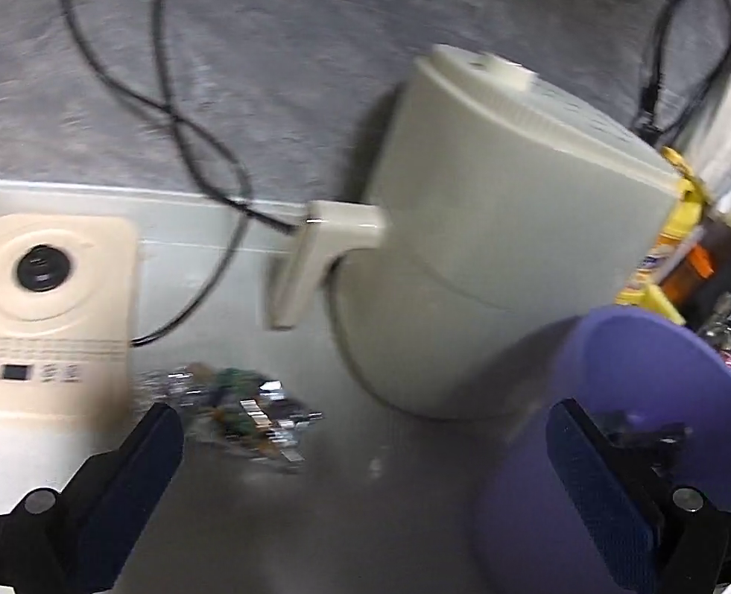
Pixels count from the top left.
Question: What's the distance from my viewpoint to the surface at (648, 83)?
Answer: 44.9 cm.

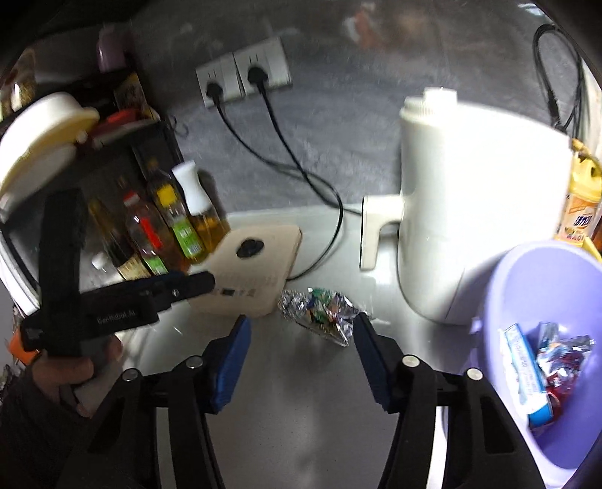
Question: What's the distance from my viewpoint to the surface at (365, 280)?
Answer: 35.6 cm.

